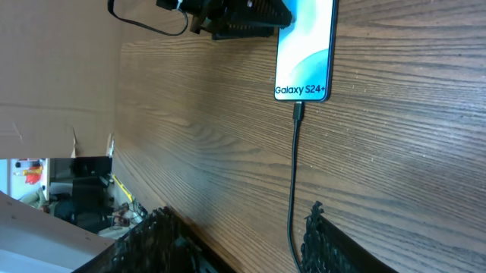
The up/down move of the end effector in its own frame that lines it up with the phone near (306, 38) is 0.06 m up.
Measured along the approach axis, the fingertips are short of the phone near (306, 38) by 0.24 m.
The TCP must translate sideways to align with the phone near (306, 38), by 0.07 m to the right.
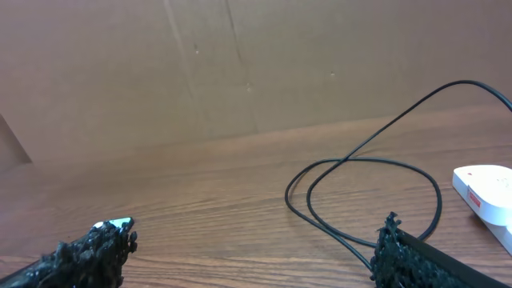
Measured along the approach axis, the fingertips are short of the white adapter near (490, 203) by 0.13 m.
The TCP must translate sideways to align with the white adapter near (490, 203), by 0.23 m to the right.
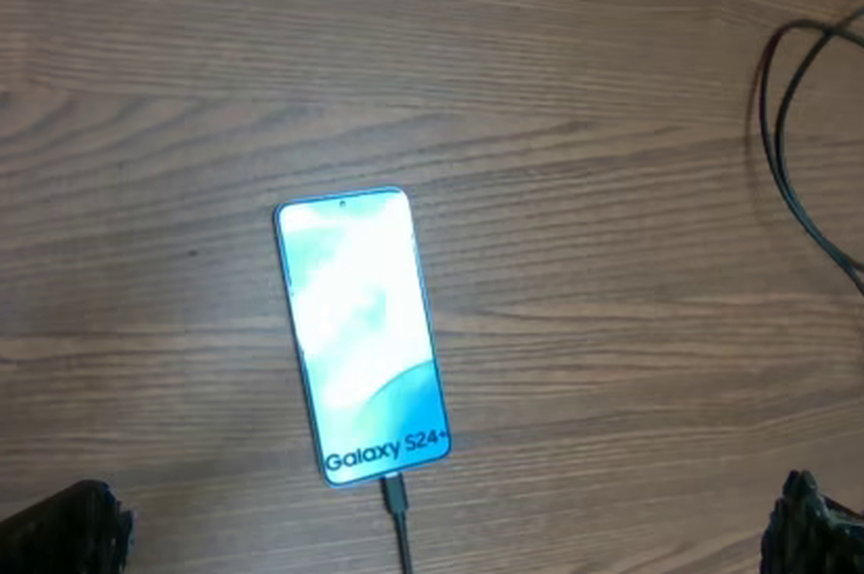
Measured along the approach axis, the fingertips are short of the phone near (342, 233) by 0.28 m.
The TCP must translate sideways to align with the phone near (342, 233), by 0.06 m to the left.
